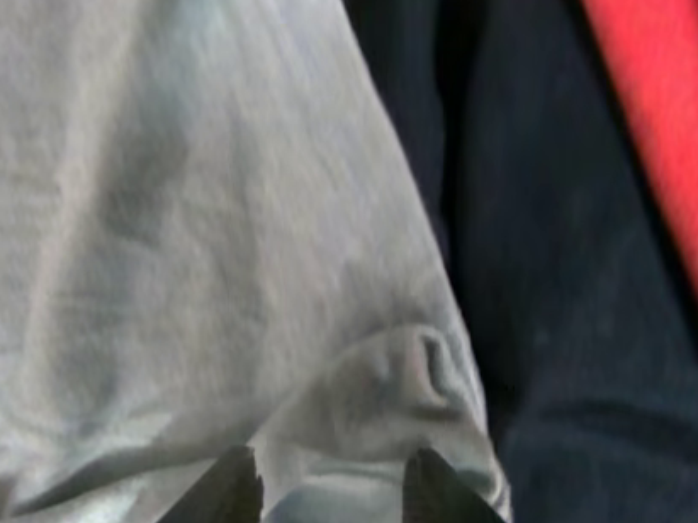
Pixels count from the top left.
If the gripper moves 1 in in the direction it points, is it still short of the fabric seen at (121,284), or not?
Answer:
Yes.
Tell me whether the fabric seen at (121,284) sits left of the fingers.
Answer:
Yes.
